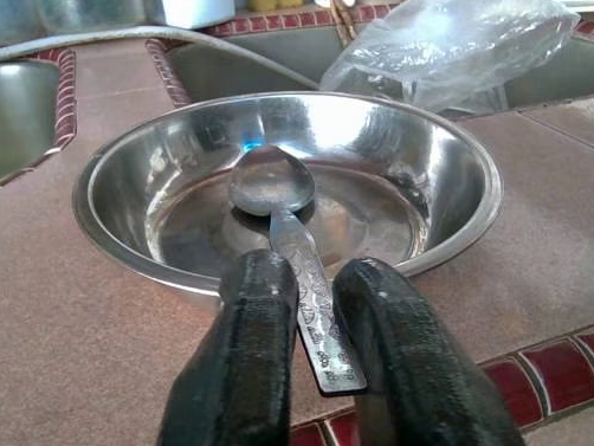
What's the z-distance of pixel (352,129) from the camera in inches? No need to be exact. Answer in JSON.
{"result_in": 9}
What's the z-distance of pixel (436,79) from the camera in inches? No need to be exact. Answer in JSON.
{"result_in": 18}
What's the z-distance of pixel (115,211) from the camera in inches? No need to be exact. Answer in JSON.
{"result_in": 6}
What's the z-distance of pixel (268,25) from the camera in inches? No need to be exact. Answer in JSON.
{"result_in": 21}
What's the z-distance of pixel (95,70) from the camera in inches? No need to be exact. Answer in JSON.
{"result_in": 15}
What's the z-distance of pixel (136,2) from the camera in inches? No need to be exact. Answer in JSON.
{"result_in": 18}
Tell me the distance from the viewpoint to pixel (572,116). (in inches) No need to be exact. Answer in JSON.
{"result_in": 11}
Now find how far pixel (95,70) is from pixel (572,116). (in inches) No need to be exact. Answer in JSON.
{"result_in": 13}
